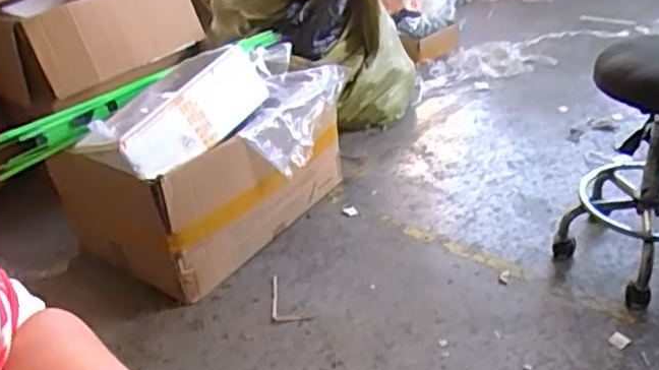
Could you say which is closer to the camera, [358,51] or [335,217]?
[335,217]

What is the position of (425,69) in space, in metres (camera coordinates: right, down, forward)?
(0.371, -0.445, 2.481)

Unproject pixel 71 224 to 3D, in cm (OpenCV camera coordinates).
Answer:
(-61.3, 9.3, 158.3)

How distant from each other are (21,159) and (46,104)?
0.349 m

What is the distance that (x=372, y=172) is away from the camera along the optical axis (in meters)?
1.926

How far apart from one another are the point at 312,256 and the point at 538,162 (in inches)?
29.99

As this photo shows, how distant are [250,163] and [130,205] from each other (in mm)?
274

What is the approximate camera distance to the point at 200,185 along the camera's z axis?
54.70 inches

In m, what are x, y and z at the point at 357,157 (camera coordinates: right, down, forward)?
(0.088, -0.087, 2.014)

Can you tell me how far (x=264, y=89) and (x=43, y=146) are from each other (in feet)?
1.716

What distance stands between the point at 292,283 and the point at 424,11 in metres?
1.488

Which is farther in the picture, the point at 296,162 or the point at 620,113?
the point at 620,113

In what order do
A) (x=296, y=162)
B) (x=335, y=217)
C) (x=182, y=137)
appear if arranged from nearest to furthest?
1. (x=182, y=137)
2. (x=296, y=162)
3. (x=335, y=217)

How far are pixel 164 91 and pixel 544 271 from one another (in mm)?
964

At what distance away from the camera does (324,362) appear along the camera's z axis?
52.43 inches

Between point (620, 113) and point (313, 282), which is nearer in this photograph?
point (313, 282)

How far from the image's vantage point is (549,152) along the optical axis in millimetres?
1958

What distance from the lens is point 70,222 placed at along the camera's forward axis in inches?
62.25

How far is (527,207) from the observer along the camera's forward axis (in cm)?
173.8

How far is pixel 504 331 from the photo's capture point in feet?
4.477

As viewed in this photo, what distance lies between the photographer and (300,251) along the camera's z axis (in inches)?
65.28

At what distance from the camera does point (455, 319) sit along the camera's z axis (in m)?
1.397

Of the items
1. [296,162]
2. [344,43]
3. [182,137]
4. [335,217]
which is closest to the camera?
[182,137]
